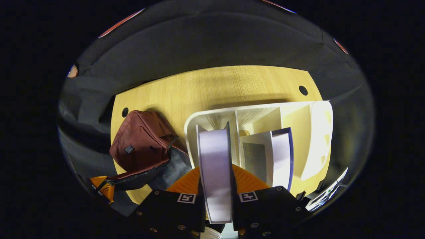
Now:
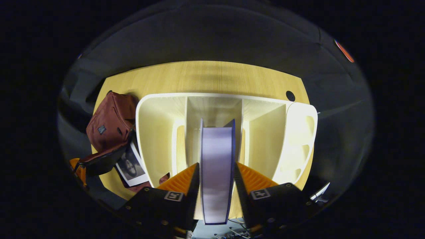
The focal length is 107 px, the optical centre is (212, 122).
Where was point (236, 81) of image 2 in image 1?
[254, 84]
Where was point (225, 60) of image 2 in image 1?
[239, 64]
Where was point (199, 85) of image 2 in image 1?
[222, 92]
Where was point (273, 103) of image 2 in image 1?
[298, 105]
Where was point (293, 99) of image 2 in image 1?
[305, 92]
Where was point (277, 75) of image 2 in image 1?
[287, 72]
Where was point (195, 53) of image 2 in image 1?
[210, 61]
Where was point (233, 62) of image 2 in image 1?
[247, 65]
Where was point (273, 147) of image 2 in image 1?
[302, 141]
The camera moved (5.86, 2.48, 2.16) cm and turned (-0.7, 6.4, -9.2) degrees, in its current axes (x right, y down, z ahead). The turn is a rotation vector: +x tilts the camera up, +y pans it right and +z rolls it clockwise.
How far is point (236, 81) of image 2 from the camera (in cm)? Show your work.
Same point in image 1: (254, 84)
Lens distortion: too large to triangulate
Depth ≈ 35.7 cm
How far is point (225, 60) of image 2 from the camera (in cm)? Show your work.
Same point in image 1: (239, 64)
Lens distortion: too large to triangulate
Depth ≈ 36.0 cm
